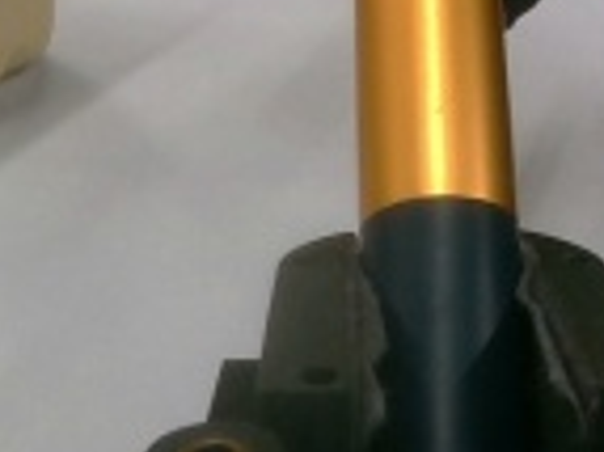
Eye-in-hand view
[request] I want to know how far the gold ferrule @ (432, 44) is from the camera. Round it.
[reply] Approximately 9 centimeters
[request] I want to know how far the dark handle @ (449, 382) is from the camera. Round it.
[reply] Approximately 8 centimeters
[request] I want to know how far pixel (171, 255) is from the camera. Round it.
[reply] Approximately 26 centimeters
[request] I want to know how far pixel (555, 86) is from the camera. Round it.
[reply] Approximately 39 centimeters
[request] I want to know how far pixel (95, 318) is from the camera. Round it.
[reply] Approximately 24 centimeters
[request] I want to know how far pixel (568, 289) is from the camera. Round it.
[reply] Approximately 8 centimeters
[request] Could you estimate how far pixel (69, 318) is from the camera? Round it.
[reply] Approximately 23 centimeters
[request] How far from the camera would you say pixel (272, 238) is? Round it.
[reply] Approximately 27 centimeters
